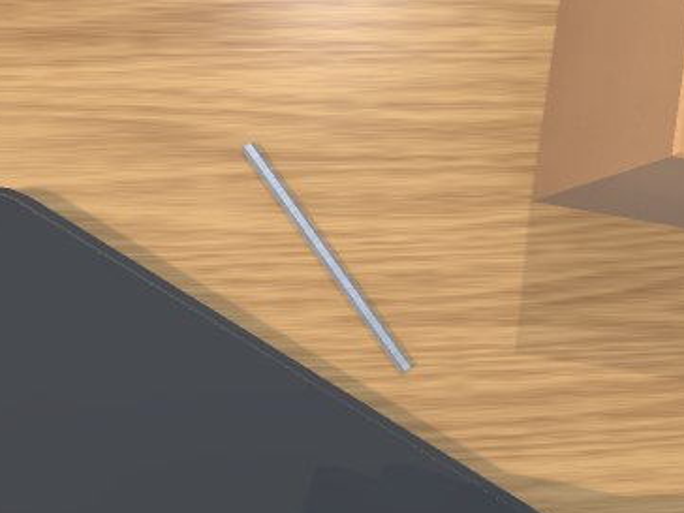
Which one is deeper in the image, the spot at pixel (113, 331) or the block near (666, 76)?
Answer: the spot at pixel (113, 331)
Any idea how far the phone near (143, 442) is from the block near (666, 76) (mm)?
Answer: 119 millimeters
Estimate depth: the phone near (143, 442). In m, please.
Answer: 0.128 meters
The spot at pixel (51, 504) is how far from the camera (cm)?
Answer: 12.4 centimeters
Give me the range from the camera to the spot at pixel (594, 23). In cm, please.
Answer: 13.6 centimeters
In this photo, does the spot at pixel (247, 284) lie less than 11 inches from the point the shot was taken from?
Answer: yes
